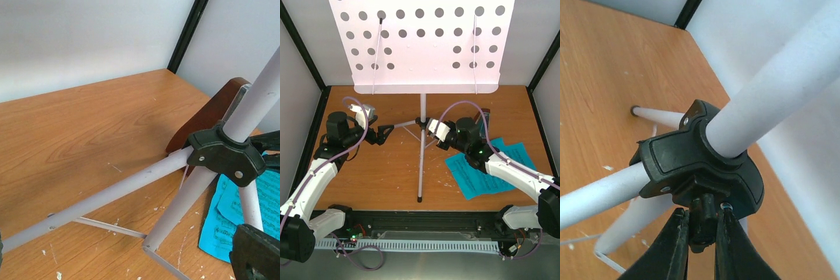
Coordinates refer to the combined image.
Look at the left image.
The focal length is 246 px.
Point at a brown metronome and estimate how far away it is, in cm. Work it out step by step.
Location: (208, 118)
Opposite edges: (170, 153), (245, 80)
Span in the image = sqrt((245 - 170)^2 + (153 - 80)^2) = 105 px
Physical span ≈ 20.4 cm
Depth = focal length * physical span / span in the image = 246 * 20.4 / 105 = 47.8 cm
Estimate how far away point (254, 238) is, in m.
0.078
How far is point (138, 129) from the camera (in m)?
0.581
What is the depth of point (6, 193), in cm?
38.2
